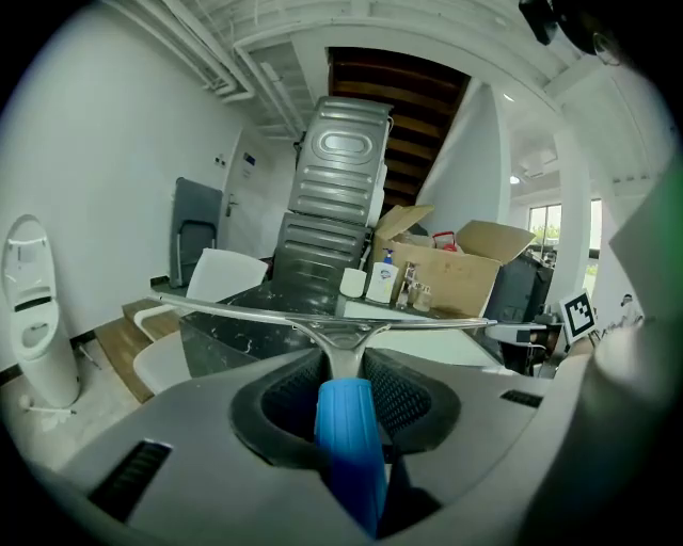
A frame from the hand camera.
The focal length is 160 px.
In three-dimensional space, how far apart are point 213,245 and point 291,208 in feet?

I'd say 5.1 feet.

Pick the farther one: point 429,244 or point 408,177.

Point 408,177 is further away.

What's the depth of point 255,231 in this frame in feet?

It's roughly 9.4 feet from the lens.

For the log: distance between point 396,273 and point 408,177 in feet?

Roughly 7.0 feet.

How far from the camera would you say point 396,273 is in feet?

I'd say 1.9 feet.

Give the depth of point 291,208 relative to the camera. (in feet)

The depth is 3.0 feet.

